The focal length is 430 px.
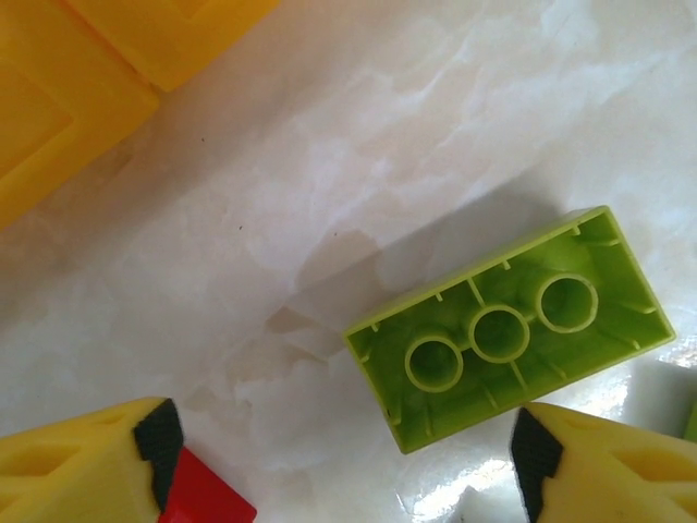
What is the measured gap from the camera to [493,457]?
11.8 cm

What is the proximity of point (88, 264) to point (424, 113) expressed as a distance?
0.111 m

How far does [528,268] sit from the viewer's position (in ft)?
0.361

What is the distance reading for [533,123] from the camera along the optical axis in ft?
0.368

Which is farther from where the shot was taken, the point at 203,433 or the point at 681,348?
the point at 203,433

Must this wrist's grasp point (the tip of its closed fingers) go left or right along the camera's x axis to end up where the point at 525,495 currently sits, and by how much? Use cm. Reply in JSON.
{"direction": "right", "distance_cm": 3.8}

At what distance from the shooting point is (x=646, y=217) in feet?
0.359

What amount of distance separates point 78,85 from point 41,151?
19 mm

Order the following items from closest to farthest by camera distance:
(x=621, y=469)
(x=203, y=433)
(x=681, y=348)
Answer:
(x=621, y=469)
(x=681, y=348)
(x=203, y=433)

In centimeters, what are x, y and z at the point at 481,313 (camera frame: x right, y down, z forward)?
(3.2, 1.1, 9.7)

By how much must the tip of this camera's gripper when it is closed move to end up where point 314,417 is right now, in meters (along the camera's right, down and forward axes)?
(-0.009, 0.010, 0.032)

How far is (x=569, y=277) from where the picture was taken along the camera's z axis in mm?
95

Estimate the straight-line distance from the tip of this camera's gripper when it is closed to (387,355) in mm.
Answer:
27

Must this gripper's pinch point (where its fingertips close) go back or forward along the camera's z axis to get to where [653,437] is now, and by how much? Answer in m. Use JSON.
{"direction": "back", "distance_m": 0.021}

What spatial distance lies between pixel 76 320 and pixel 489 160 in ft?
0.438

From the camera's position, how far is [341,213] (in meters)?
0.121

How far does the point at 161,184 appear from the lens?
0.421 ft

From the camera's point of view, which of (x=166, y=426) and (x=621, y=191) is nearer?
(x=166, y=426)

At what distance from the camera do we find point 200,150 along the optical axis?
0.413ft

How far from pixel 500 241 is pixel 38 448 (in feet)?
0.359

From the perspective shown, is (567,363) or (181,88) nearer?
(567,363)

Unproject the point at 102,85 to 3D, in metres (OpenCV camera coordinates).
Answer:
(-0.051, -0.038, 0.090)

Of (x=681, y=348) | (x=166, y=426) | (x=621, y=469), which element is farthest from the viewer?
(x=681, y=348)

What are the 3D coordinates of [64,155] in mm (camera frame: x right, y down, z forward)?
(-64, -25, 98)

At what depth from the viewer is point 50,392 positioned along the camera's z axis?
0.138 meters

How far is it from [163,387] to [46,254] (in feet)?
0.187

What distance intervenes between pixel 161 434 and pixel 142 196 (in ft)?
0.241
